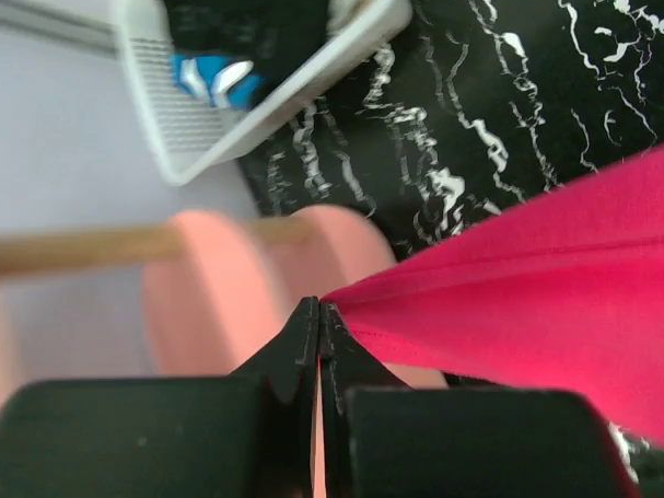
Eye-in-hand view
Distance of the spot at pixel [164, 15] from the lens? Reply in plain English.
Depth: 47.2 cm.
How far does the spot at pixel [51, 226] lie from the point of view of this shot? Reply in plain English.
Around 41.1 cm.
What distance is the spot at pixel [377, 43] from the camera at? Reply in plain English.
About 41.0 cm.
